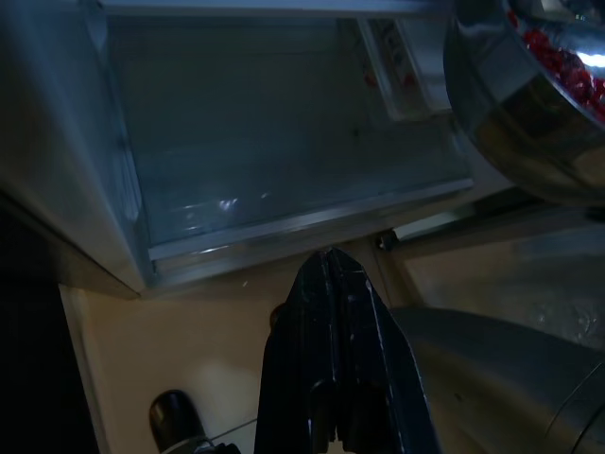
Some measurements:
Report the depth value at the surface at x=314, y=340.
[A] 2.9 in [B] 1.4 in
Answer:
A
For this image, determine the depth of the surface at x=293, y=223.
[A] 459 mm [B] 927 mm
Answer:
A
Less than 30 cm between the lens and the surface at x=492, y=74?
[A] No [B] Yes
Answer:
B
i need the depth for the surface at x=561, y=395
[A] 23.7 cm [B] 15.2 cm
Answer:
A
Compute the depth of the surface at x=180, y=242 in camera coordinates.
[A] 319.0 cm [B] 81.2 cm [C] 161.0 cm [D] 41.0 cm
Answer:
D
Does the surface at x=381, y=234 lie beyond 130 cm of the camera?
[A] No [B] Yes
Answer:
A
